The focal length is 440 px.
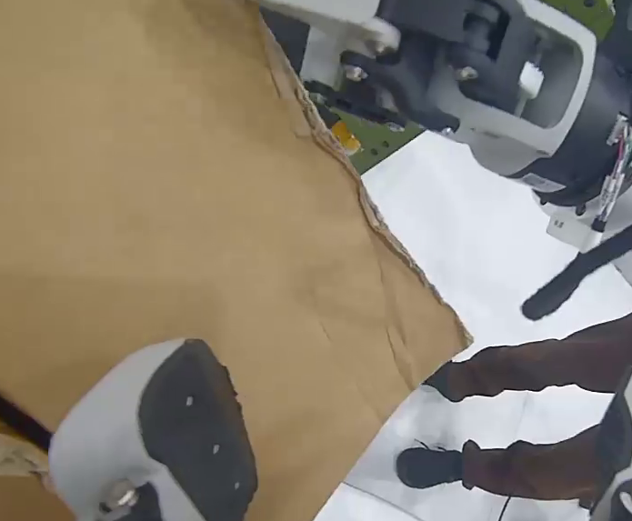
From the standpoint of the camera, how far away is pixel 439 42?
0.429 feet

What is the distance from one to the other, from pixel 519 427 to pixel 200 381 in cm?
155.2

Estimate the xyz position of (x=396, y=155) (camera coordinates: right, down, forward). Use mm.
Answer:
(258, -331, 1437)

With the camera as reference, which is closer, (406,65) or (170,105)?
(406,65)

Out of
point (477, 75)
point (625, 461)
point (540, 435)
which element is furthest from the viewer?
point (540, 435)

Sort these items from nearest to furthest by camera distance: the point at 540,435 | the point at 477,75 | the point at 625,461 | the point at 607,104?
1. the point at 625,461
2. the point at 477,75
3. the point at 607,104
4. the point at 540,435

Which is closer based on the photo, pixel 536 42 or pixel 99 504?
pixel 99 504

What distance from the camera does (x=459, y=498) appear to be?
1138 mm

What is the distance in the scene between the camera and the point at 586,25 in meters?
0.453

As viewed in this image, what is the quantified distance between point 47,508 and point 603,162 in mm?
314

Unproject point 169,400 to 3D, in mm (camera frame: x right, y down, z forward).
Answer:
(-33, 31, 101)

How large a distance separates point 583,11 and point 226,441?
1.793 feet

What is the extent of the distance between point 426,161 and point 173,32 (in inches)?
56.66

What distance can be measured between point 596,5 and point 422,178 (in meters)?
1.035

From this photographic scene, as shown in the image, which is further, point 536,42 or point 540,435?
point 540,435

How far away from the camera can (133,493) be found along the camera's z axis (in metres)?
0.079

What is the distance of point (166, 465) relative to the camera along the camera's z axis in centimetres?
8.7

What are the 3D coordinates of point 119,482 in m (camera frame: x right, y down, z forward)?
(-0.037, 0.041, 0.082)

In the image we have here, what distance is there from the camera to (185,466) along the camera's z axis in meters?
0.093

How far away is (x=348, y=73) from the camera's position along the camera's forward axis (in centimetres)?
14.4

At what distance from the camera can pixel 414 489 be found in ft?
3.529

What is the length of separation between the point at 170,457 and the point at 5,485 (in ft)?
0.656

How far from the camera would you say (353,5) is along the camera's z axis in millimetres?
130
